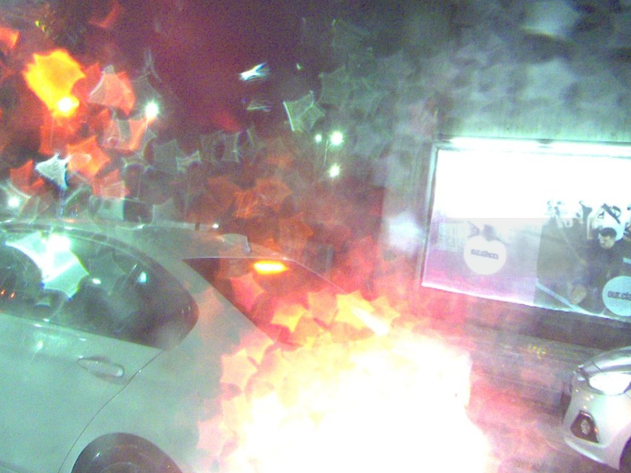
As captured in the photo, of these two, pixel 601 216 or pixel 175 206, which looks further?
pixel 175 206

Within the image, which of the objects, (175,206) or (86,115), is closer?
(86,115)

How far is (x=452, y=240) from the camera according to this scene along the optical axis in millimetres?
10908

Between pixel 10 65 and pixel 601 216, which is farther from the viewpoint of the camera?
pixel 10 65

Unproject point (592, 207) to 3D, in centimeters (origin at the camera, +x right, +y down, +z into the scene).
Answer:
(450, -46, 1010)

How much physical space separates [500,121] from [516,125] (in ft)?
0.96

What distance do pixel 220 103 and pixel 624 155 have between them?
23.2 meters

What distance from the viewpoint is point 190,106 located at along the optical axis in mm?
28057

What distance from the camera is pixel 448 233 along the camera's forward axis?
1094 centimetres

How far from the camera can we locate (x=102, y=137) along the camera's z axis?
12.1 m

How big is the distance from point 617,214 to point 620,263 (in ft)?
2.49

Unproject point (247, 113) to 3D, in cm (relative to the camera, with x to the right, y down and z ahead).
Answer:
(-338, -585, 2855)

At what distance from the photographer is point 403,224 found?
37.4ft

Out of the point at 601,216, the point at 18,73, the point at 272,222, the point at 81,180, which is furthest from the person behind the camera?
the point at 18,73

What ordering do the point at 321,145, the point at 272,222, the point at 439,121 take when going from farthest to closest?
the point at 321,145 → the point at 272,222 → the point at 439,121

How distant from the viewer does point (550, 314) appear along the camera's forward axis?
33.5 ft

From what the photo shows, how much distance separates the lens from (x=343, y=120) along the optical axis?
121 ft

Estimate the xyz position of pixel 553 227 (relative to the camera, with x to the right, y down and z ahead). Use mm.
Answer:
(3946, -155, 10273)

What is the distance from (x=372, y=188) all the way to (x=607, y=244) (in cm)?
785

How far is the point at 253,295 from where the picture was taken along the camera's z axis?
299 cm

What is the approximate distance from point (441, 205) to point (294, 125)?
27437mm

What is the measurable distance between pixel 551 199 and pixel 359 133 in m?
26.8

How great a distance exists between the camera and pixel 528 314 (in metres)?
10.5
